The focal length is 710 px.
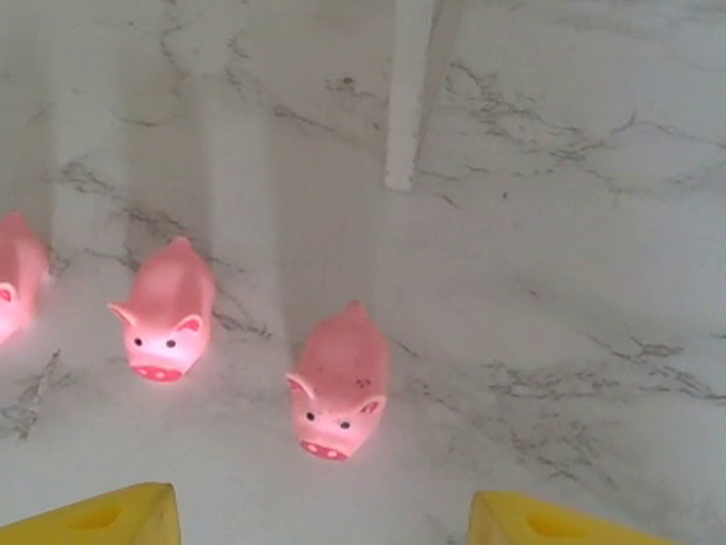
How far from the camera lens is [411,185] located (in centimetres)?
30.2

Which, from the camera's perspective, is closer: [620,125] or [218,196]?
[218,196]

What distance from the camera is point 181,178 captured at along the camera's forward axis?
30.2cm

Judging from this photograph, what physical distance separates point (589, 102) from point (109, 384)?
241mm

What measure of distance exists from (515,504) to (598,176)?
0.245 metres

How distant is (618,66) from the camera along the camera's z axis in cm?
34.2

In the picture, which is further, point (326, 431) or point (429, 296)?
point (429, 296)

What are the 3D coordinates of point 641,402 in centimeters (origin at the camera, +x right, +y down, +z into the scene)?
(9.7, 4.5, 25.5)

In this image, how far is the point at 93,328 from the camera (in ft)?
0.866

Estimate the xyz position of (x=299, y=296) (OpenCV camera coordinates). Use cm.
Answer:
(-2.4, 0.9, 27.4)

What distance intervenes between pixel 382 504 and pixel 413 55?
5.78 inches

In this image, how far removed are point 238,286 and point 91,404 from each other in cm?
6.8

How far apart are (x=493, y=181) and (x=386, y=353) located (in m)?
0.102

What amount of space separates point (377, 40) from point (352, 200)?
9.9cm

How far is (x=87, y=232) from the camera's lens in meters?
0.286

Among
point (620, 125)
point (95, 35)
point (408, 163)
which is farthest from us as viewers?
point (95, 35)

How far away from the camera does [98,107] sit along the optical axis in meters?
0.322

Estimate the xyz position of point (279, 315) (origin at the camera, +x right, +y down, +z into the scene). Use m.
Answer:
(-0.032, 0.016, 0.269)

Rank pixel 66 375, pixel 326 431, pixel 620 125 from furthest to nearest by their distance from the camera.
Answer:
pixel 620 125 → pixel 66 375 → pixel 326 431

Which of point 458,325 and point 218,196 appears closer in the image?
point 458,325

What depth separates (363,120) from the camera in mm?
321

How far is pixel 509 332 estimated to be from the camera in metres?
0.268

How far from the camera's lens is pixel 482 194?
11.83 inches
